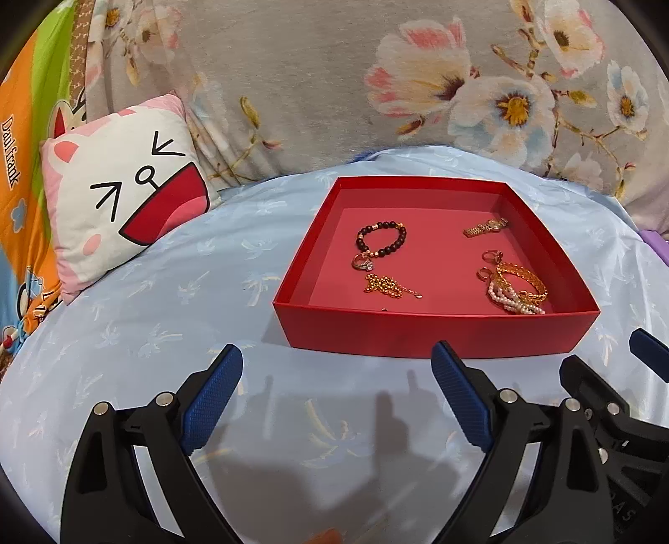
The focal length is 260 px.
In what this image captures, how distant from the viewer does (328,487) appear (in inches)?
4.05

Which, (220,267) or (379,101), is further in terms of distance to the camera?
(379,101)

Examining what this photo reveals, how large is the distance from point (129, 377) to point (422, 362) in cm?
24.8

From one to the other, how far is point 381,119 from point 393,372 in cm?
39.9

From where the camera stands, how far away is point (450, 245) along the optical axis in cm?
26.9

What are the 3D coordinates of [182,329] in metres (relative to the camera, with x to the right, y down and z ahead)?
(-0.146, 0.056, 0.210)

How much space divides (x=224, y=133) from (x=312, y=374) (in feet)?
1.618

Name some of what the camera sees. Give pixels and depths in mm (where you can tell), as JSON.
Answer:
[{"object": "cat-face pillow", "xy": [121, 200], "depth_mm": 297}, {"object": "gold watch", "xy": [484, 228], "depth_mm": 281}, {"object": "gold bangle", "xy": [523, 282]}, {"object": "pearl strand", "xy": [512, 299]}, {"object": "red tray", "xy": [435, 331], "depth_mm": 145}, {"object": "gold chain", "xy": [386, 286]}]

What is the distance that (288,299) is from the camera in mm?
181

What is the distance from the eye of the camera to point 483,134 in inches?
13.84

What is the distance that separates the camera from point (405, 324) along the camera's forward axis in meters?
0.147

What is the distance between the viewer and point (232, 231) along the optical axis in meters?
0.347

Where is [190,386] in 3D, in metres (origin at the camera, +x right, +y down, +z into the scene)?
(-0.050, 0.040, 0.072)

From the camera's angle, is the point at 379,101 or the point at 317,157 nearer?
the point at 379,101

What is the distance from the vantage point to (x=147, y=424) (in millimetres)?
50

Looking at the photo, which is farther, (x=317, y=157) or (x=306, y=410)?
(x=317, y=157)

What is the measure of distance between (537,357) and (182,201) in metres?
0.522

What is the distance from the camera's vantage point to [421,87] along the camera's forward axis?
1.050 feet
